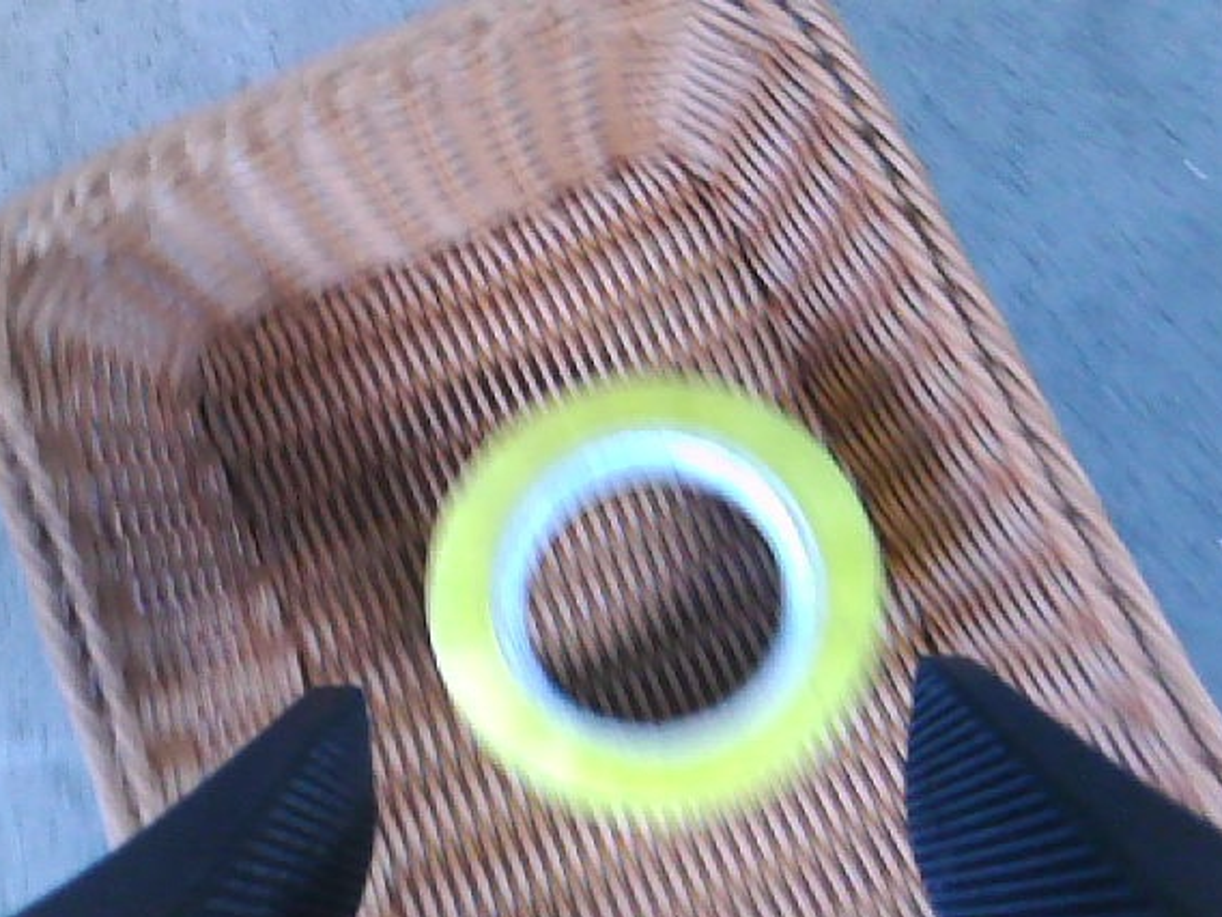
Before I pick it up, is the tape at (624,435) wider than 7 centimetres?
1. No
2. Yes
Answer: 2. Yes
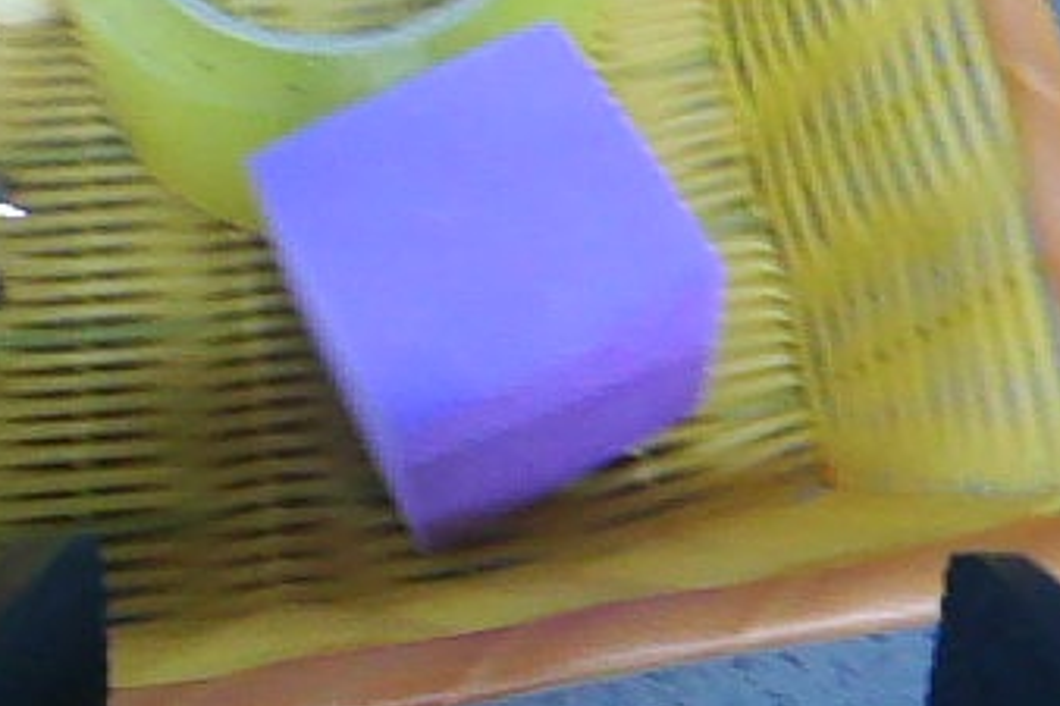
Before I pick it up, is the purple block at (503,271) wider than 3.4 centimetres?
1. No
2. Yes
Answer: 2. Yes
